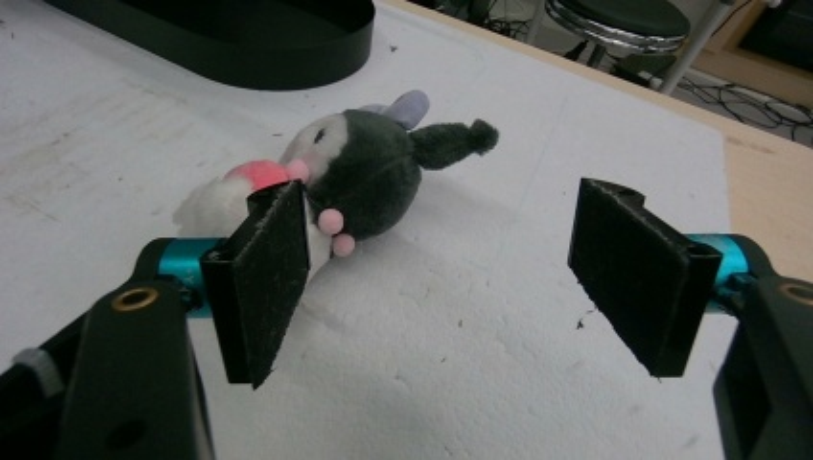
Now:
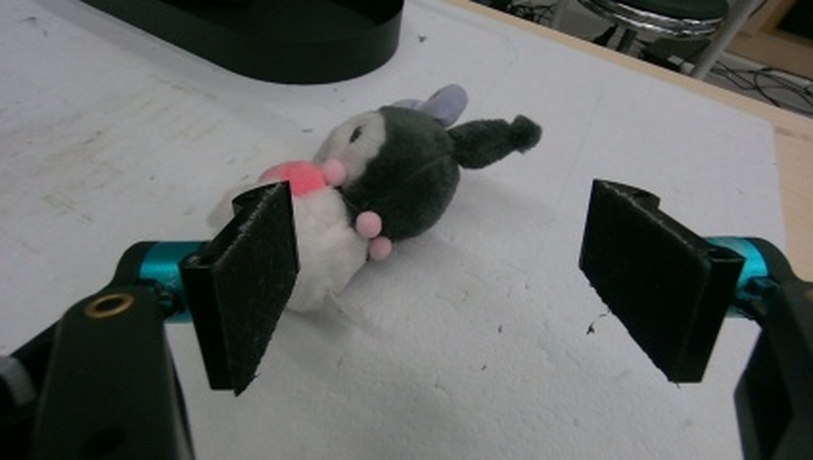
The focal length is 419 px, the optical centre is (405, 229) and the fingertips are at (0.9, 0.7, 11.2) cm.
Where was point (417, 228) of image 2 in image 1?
[380, 226]
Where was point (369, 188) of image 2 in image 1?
[331, 187]
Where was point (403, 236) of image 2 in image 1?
[366, 234]
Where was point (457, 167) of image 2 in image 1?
[417, 168]
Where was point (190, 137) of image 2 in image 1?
[160, 139]
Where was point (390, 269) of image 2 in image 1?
[354, 266]
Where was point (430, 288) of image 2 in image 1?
[394, 285]
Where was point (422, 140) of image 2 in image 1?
[383, 141]
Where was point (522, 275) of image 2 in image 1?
[483, 272]
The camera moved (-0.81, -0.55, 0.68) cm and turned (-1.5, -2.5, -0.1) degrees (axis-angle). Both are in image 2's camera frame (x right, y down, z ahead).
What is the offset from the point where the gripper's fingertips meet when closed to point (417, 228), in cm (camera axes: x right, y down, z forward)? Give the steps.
Match in image 1: (380, 226)
Lens distortion: small
With the camera's turn undone = (380, 226) rotated by (1.5, 2.5, 0.1) degrees = (398, 215)
Shift in x = 398 - 417 = -19 px
Pixels from centre = 398 - 405 = -7 px
Depth = (focal length × move right - pixels from centre × move ahead) / shift = (419 × (-0.81) - (-7) × 0.68) / (-19) = (-339.39 - (-4.76)) / (-19) = -334.63 / (-19) = 17.6 cm
Right of the camera = (x - centre x) × depth / focal length = (417 - 405) × 17.6 / 419 = 0.5 cm
Down from the camera = (y - centre y) × depth / focal length = (228 - 229) × 17.6 / 419 = 0.0 cm
From the fingertips = (right, down, depth) - fingertips = (0.5, 0.0, 17.6) - (0.9, 0.7, 11.2) = (-0.4, -0.7, 6.4) cm
Would the fingertips close on that exact spot? no
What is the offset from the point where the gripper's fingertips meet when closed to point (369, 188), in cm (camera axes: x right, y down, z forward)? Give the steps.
Match in image 1: (331, 187)
Lens distortion: small
With the camera's turn undone = (331, 187) rotated by (1.5, 2.5, 0.1) degrees = (350, 176)
Shift in x = 350 - 369 = -19 px
Pixels from centre = 350 - 405 = -55 px
Depth = (focal length × move right - pixels from centre × move ahead) / shift = (419 × (-0.81) - (-55) × 0.68) / (-19) = (-339.39 - (-37.4)) / (-19) = -301.99 / (-19) = 15.9 cm
Right of the camera = (x - centre x) × depth / focal length = (369 - 405) × 15.9 / 419 = -1.4 cm
Down from the camera = (y - centre y) × depth / focal length = (188 - 229) × 15.9 / 419 = -1.6 cm
From the fingertips = (right, down, depth) - fingertips = (-1.4, -1.6, 15.9) - (0.9, 0.7, 11.2) = (-2.3, -2.3, 4.7) cm
Would the fingertips close on that exact spot? no
